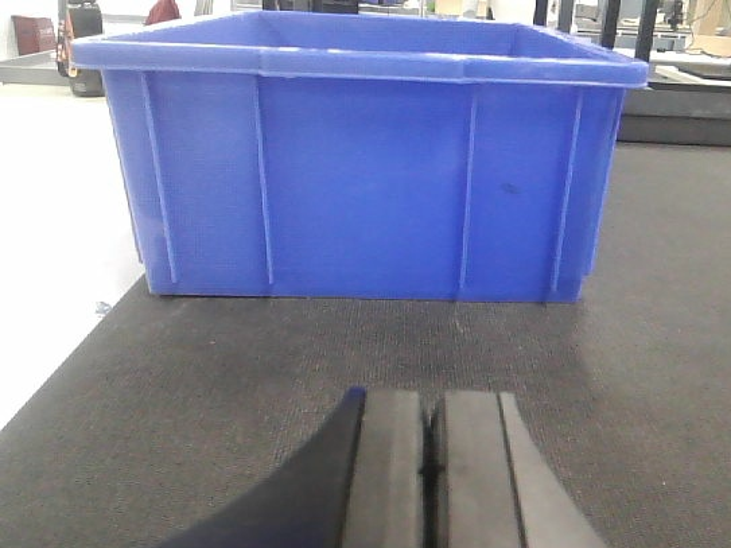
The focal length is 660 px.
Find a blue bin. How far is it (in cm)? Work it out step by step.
Pixel: (310, 154)
Endpoints: (119, 151), (611, 160)
Apparent span = √((611 − 119)² + (160 − 151)²) = 492 px
Physical span ≈ 32.0 cm
Depth = focal length × physical span ÷ apparent span = 660 × 32.0 ÷ 492 = 42.9 cm
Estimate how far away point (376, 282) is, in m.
0.475
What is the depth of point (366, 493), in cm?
8.6
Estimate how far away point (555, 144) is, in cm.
44.2
